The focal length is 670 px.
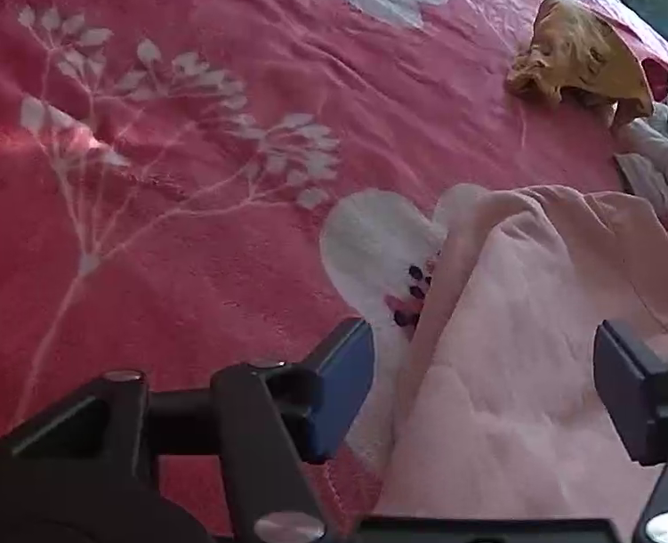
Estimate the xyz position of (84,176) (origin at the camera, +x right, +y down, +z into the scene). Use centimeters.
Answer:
(-12.0, -4.0, 29.7)

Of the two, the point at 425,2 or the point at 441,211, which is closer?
the point at 441,211

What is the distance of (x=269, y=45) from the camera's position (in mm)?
421

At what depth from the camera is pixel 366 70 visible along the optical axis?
0.47m

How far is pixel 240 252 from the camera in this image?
324 millimetres

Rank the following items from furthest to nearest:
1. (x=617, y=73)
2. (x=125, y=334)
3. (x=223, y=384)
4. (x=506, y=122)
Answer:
1. (x=617, y=73)
2. (x=506, y=122)
3. (x=125, y=334)
4. (x=223, y=384)

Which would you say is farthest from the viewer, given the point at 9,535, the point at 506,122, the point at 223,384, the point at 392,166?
the point at 506,122

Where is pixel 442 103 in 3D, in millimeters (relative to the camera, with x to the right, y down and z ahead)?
(82, -128, 493)

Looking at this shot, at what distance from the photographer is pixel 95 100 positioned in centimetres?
32.8

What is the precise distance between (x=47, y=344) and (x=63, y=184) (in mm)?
81

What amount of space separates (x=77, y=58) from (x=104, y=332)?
6.48 inches

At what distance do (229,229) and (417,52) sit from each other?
0.28 m

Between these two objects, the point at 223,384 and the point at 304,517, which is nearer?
the point at 304,517

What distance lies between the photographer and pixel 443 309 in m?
0.36

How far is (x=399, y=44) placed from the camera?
524 mm

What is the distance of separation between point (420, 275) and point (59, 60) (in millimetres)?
236

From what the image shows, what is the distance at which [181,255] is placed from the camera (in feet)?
1.00

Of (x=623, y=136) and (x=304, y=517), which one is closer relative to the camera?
(x=304, y=517)

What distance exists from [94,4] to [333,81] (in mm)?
169

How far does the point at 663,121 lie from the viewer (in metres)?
0.65

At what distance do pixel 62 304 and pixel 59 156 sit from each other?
0.259ft

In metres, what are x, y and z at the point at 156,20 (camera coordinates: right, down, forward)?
(-0.117, -0.149, 0.383)

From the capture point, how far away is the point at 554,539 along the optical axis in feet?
0.20
